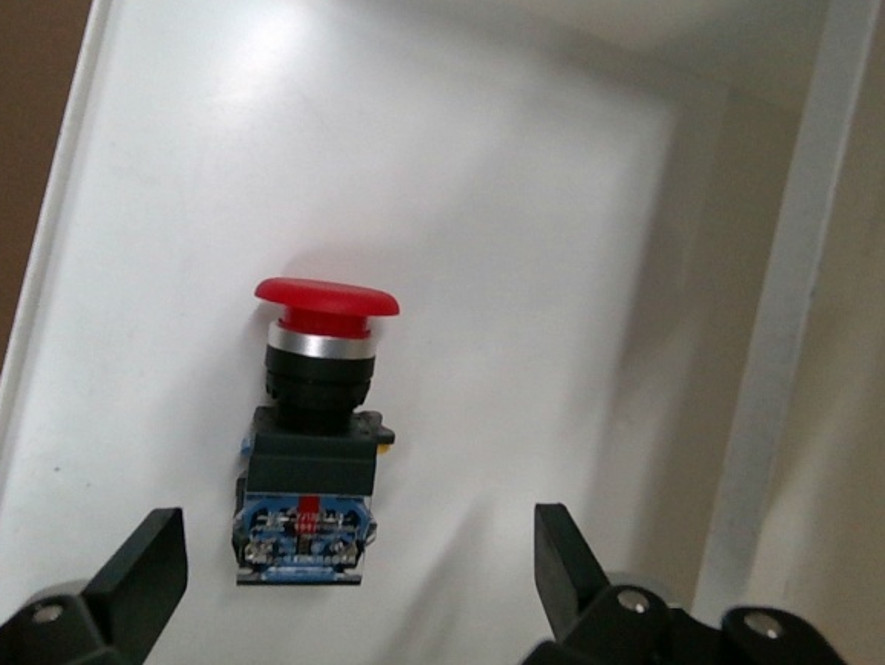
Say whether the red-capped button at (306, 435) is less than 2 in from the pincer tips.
yes

